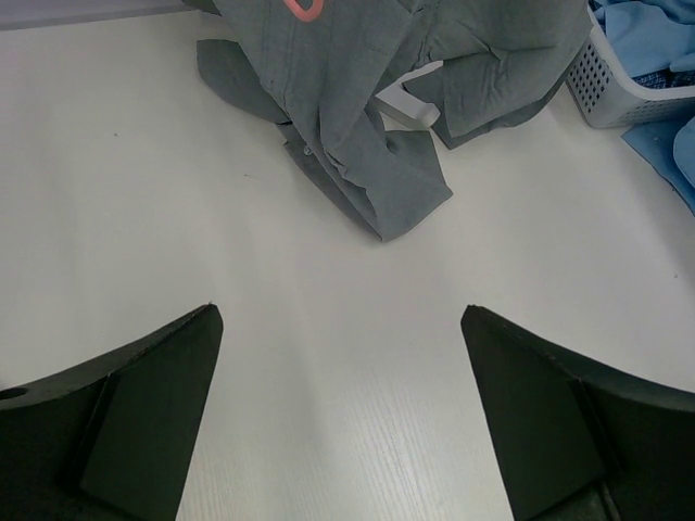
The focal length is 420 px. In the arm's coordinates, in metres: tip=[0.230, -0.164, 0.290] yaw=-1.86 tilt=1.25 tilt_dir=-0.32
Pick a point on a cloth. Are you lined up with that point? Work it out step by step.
Cloth: pixel (505, 51)
Spot straight below the gripper: (318, 393)
Gap right in the image ≈ 0.138 m
Gap up in the image ≈ 0.255 m
Image right, in the arm's axes = (cos(yaw), sin(yaw)) = (cos(-1.86), sin(-1.86)) = (-0.285, -0.958)
Image up, in the arm's axes = (-sin(yaw), cos(yaw)) = (0.958, -0.285)
Move = gap right * image right + gap up * image up = 0.138 * (-0.285, -0.958) + 0.255 * (0.958, -0.285) = (0.205, -0.205) m
Goal = tip + move = (0.230, -0.164) + (0.205, -0.205) = (0.435, -0.369) m
Length of the move = sqrt(0.205^2 + (-0.205)^2) = 0.290 m
Lined up (within 0.02 m)? 0.290 >= 0.02, so no
